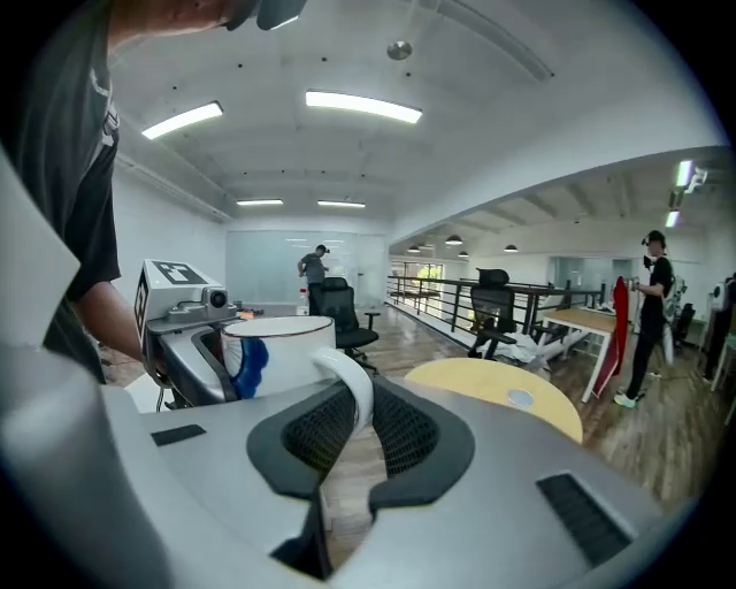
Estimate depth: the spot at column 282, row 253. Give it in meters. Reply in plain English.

As far as I can tell, the spot at column 282, row 253 is 5.38 metres from the camera.

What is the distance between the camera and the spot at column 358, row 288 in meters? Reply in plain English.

Seen from the camera, the spot at column 358, row 288 lies at a depth of 5.98 metres.

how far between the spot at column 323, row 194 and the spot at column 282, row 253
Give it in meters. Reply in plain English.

The distance separating the spot at column 323, row 194 and the spot at column 282, row 253 is roughly 2.41 metres.

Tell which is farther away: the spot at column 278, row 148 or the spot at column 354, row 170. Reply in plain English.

Out of the spot at column 278, row 148 and the spot at column 354, row 170, the one further from the camera is the spot at column 354, row 170.

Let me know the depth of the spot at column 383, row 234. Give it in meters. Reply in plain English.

As far as I can tell, the spot at column 383, row 234 is 6.01 metres from the camera.

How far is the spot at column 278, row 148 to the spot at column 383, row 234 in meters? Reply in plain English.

The distance from the spot at column 278, row 148 to the spot at column 383, row 234 is 4.13 metres.

